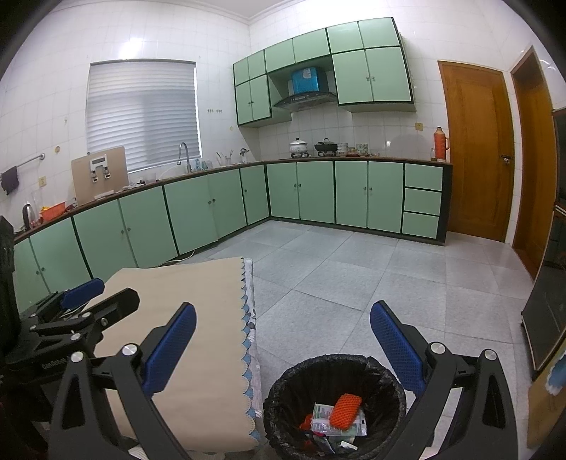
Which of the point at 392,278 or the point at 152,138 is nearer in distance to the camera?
the point at 392,278

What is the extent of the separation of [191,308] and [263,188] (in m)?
2.70

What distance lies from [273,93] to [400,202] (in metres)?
2.07

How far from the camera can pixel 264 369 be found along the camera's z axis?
82.1 centimetres

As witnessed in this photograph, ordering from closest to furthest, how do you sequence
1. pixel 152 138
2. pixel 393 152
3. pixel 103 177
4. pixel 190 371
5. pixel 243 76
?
pixel 190 371 < pixel 103 177 < pixel 152 138 < pixel 393 152 < pixel 243 76

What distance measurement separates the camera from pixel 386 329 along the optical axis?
0.325 feet

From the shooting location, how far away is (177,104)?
1.99 m

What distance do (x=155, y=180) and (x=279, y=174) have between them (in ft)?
4.79

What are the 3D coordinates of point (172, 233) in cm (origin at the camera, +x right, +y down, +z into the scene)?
(-102.5, -7.3, 181.6)

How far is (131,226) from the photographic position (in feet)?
4.86

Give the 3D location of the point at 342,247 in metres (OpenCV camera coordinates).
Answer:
(0.528, 0.049, 1.909)

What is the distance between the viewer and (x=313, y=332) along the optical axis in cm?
101.2

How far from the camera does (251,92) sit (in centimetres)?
243.6

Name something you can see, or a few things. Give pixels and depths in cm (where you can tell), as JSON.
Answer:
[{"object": "grey tiled floor", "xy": [354, 276], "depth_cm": 146.1}, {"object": "black-lined trash bin", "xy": [283, 396], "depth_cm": 45.5}, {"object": "wooden door", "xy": [473, 148]}, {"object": "beige cloth", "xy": [201, 318], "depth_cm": 43.7}]

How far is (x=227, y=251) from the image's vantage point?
2067 mm

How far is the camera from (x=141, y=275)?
2.101ft

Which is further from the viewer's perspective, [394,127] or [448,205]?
[394,127]

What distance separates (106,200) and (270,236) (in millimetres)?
1663
